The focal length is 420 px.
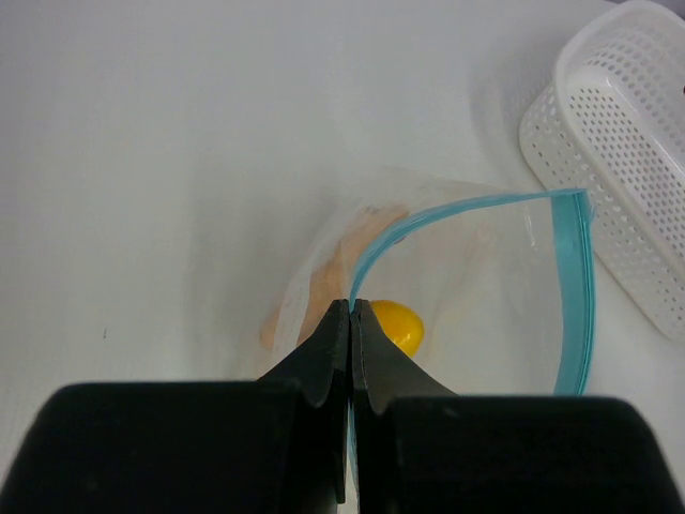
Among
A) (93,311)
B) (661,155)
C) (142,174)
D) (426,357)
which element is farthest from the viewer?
(661,155)

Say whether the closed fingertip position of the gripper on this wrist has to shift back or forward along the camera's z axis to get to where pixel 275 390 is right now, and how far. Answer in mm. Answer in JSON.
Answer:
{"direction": "back", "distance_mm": 113}

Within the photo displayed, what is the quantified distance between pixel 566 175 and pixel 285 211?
10.35 inches

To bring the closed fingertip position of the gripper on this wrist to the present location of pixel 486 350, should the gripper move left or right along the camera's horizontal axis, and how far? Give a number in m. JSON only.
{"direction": "right", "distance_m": 0.121}

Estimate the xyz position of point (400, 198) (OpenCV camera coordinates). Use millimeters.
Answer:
(48, -53, 378)

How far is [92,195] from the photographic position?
30.4 cm

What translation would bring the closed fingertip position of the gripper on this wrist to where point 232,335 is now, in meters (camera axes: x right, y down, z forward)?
(-0.086, 0.039, 0.160)

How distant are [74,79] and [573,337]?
0.485m

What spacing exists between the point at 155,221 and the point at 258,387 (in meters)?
0.312

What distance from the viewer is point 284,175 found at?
0.352 m

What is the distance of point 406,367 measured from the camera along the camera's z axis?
87 mm

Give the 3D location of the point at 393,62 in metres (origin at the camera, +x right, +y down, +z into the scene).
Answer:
(0.046, -0.196, 0.418)

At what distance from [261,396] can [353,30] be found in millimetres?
448

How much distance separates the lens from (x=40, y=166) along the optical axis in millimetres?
298

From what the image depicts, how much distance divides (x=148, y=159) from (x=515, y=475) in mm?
349

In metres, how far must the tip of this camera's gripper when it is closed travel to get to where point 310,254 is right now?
0.195

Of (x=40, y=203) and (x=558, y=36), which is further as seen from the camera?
(x=558, y=36)

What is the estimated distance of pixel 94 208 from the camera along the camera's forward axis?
0.990 ft

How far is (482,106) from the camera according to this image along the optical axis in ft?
1.435

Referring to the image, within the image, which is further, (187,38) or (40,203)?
(187,38)

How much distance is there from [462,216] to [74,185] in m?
0.322

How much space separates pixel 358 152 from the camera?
379mm

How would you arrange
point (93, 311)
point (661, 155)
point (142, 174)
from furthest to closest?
point (661, 155) > point (142, 174) > point (93, 311)

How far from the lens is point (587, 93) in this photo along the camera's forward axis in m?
0.485

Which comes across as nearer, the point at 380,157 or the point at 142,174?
the point at 142,174

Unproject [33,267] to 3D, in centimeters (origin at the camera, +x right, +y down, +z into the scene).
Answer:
(-21.4, 0.6, 28.1)

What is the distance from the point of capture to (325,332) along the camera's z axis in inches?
4.32
